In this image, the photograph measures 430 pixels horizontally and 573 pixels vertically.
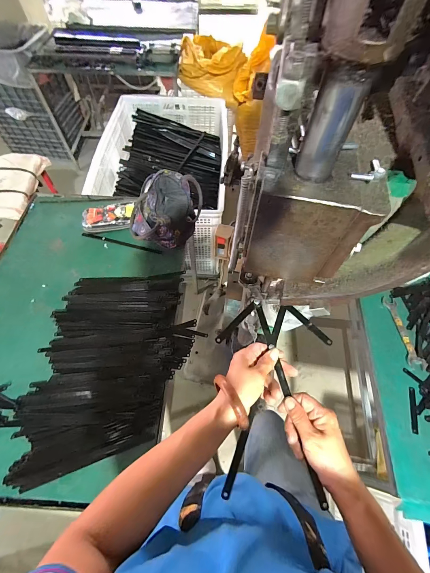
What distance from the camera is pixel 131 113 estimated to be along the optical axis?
5.684 feet

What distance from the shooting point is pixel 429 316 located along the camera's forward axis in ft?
2.374

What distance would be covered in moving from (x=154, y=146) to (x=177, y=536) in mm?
1976

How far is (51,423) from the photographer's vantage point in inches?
25.15

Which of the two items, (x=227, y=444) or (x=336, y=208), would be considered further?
(x=227, y=444)

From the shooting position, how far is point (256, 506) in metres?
0.382

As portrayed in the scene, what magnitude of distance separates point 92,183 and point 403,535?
179.9 cm

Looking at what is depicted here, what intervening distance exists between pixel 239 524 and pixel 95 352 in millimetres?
571

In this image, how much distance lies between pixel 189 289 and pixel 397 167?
148.7cm

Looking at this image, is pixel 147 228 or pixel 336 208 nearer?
pixel 336 208

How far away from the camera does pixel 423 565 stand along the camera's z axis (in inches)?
24.38

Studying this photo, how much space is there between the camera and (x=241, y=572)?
0.243 meters

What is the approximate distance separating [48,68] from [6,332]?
2.000 meters

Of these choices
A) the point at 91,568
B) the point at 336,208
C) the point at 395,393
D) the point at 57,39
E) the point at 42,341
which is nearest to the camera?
the point at 336,208

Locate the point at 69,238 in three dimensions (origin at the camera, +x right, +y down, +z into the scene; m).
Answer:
(-0.533, -0.174, 0.940)

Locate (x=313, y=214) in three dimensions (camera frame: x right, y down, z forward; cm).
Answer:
(8.1, -6.0, 21.3)

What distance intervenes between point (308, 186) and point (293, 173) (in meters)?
0.018

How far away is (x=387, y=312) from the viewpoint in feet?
2.400

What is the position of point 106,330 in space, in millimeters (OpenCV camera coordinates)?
(-322, 131, 764)

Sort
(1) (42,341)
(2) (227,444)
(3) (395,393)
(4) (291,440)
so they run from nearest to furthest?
(4) (291,440) < (3) (395,393) < (1) (42,341) < (2) (227,444)

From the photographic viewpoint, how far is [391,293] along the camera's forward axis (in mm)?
764

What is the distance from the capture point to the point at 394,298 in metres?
0.758

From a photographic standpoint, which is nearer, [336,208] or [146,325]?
[336,208]
